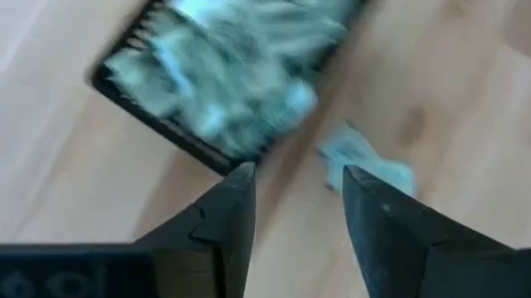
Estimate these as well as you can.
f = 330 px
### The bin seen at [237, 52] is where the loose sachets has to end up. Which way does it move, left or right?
left

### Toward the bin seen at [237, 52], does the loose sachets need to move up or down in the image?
up

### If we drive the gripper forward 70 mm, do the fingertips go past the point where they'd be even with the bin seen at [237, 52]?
no

